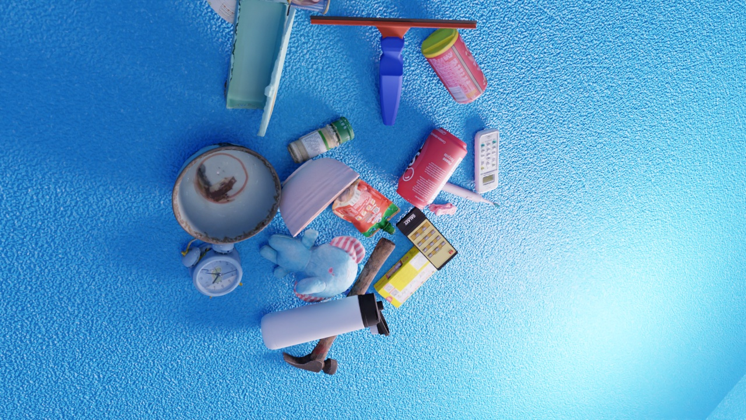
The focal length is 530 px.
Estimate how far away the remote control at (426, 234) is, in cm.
106.8
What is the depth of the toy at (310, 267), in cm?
95.5
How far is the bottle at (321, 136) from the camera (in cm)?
88.6
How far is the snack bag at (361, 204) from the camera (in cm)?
99.8
